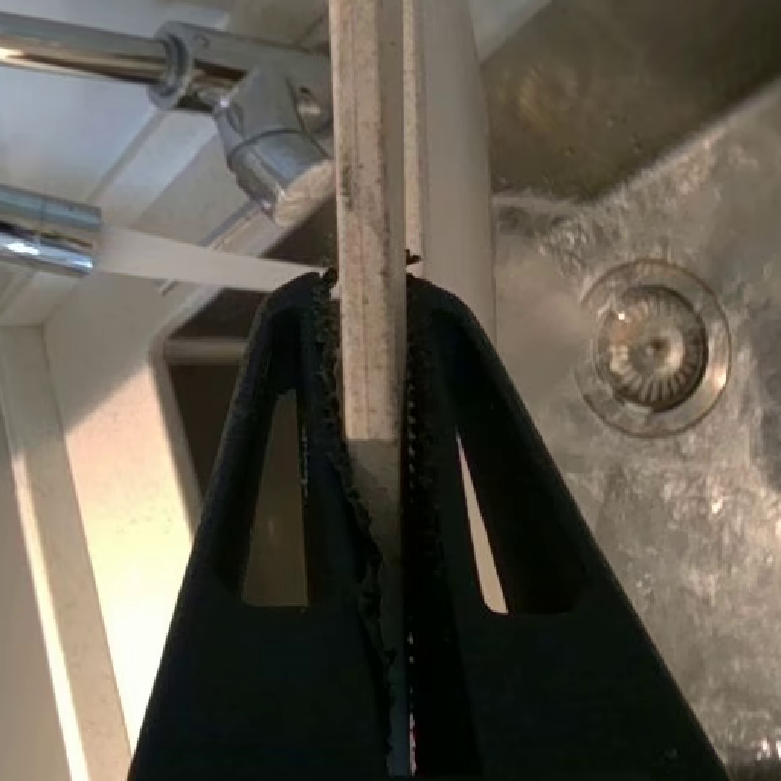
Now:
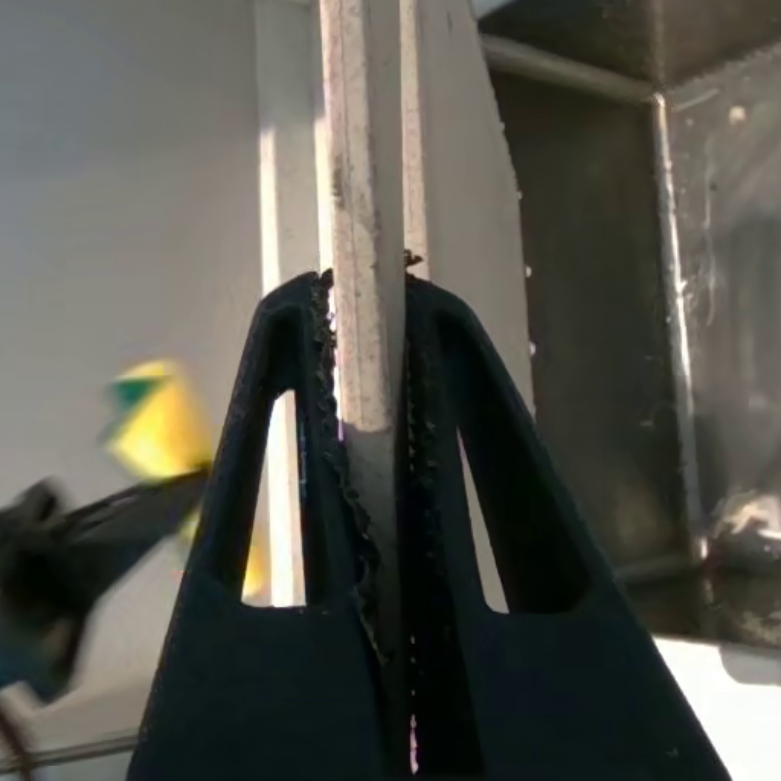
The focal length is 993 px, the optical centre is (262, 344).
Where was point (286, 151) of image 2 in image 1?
[40, 473]
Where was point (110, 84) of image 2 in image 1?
out of view
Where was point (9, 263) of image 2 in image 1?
out of view
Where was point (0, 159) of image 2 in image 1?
out of view
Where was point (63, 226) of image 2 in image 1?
out of view
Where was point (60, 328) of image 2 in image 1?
out of view
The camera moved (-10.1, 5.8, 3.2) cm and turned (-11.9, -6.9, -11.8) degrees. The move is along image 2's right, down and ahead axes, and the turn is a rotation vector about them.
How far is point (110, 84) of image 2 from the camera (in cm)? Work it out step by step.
Match in image 1: out of view, so can't triangulate
Estimated depth ≈ 74.3 cm
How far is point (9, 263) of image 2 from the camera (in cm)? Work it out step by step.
Match in image 1: out of view, so can't triangulate
Estimated depth ≈ 69.2 cm
